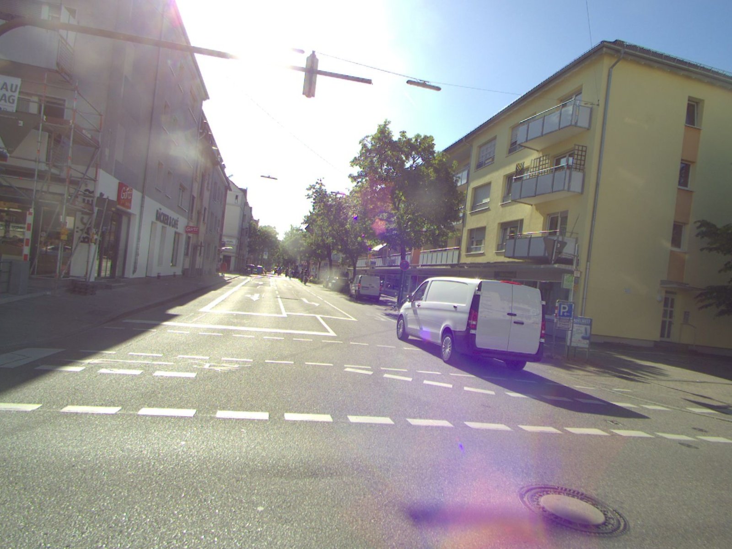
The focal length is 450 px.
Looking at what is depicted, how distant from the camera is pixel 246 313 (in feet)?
53.6

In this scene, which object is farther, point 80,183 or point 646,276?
point 646,276

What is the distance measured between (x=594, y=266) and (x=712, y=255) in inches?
253

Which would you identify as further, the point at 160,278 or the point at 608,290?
the point at 160,278

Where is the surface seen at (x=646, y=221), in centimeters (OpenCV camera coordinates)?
(1246, -226, 1967)

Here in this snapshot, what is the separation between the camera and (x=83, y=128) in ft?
49.1

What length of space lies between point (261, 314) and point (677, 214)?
1879cm

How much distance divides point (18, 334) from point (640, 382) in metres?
13.3

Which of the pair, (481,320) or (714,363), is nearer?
(481,320)

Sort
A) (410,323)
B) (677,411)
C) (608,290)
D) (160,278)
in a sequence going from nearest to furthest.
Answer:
(677,411)
(410,323)
(608,290)
(160,278)

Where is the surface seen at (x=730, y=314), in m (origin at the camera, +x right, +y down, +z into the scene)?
(14.74, 1.56, 17.68)

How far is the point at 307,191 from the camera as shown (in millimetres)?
57549

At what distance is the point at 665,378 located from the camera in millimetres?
11831

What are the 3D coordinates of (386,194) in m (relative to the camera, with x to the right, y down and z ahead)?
(1.24, -4.65, 27.31)

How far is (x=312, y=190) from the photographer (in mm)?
57674

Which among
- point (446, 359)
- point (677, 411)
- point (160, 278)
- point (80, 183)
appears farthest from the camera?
point (160, 278)

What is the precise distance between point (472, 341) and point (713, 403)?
5331 mm

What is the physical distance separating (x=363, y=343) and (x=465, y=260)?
2038 cm

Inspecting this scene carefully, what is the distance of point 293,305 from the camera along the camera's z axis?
21.9 meters

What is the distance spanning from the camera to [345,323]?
1626 cm

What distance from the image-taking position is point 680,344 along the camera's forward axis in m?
20.1

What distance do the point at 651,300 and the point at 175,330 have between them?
1947 centimetres

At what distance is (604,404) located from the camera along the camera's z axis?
303 inches
